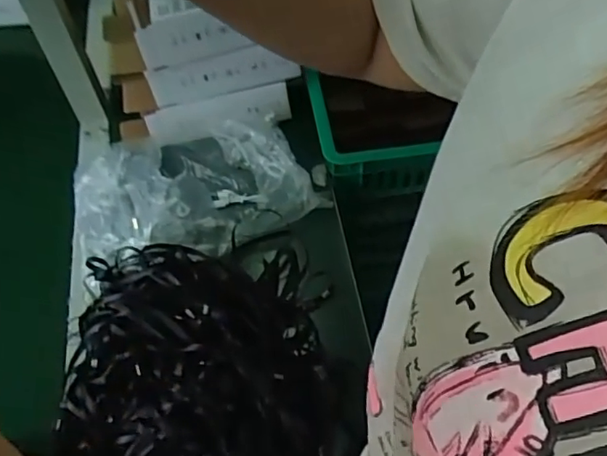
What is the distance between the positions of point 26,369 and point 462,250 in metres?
0.687

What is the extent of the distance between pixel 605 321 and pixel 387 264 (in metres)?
0.759

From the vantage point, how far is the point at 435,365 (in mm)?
213

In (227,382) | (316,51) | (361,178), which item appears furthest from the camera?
(361,178)

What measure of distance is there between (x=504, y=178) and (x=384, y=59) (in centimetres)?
19.3

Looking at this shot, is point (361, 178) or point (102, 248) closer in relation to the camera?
point (102, 248)

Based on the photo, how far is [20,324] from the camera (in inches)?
29.30

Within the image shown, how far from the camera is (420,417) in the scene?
219mm

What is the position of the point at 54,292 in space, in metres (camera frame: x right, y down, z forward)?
(-0.318, 0.082, 0.731)

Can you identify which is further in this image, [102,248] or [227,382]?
[102,248]

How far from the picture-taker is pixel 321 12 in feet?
1.134

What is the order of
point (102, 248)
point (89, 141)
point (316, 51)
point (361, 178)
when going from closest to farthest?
point (316, 51) < point (102, 248) < point (361, 178) < point (89, 141)

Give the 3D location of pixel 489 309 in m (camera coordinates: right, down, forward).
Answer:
(0.064, 0.028, 0.199)

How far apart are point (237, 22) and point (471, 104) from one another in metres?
0.149

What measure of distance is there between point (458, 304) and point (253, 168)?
580 mm

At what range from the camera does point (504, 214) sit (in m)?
0.206

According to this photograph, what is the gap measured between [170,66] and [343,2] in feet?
1.461

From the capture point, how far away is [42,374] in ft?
2.389

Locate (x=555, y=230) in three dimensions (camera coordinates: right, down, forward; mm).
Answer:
(82, 1, 188)

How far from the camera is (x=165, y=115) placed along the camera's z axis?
78.6cm

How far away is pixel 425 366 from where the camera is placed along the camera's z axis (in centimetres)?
21.8

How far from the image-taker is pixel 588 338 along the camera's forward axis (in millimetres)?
179

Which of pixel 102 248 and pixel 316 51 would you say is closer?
pixel 316 51
